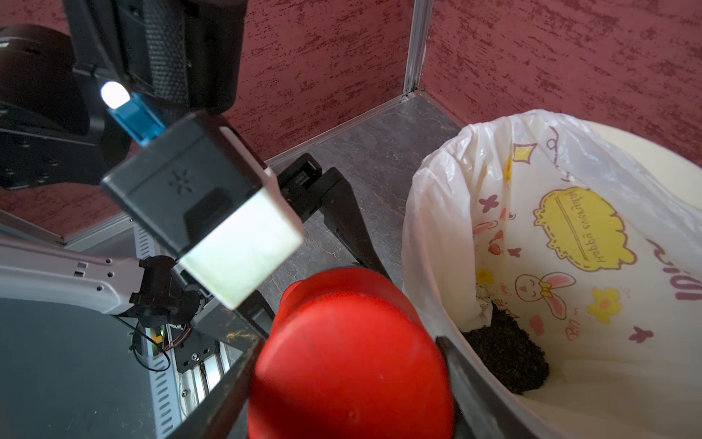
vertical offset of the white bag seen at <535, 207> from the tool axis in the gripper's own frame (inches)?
down by 1.1 in
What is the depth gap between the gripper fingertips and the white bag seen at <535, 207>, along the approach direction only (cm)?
about 18.5 cm
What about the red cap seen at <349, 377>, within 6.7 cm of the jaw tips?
yes
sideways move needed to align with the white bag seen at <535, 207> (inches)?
right by 8.1 in
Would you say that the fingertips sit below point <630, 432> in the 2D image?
no
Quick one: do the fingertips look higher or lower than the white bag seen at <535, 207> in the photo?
lower
